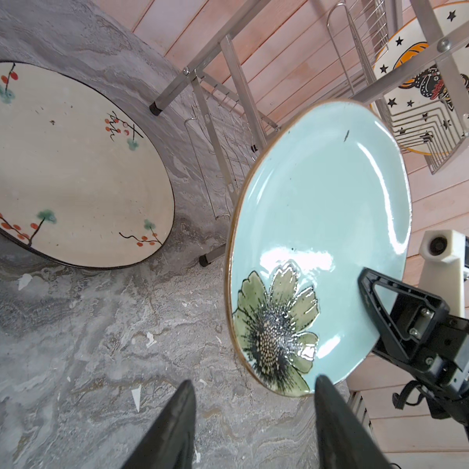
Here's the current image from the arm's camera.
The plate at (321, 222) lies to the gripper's right.
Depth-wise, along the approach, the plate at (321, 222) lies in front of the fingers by 117 mm.
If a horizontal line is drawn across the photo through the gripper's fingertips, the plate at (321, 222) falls above it.
